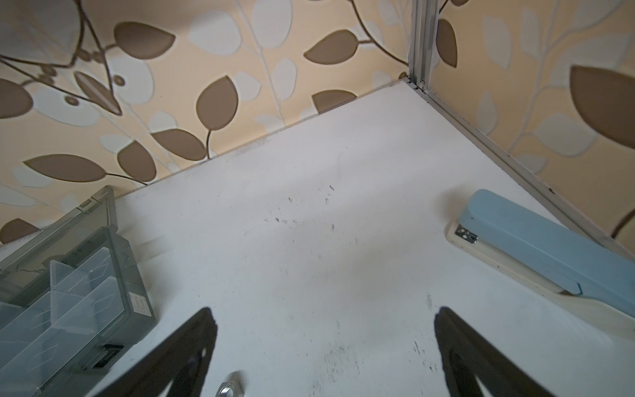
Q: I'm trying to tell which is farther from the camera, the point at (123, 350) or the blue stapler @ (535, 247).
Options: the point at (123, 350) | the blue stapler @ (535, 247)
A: the point at (123, 350)
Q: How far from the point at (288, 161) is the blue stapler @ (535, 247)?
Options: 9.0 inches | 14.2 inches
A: 14.2 inches
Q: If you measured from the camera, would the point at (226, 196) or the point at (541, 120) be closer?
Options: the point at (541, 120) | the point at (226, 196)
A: the point at (541, 120)
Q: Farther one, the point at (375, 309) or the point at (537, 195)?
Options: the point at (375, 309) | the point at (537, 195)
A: the point at (537, 195)
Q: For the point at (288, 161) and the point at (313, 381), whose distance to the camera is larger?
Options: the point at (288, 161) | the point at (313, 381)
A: the point at (288, 161)
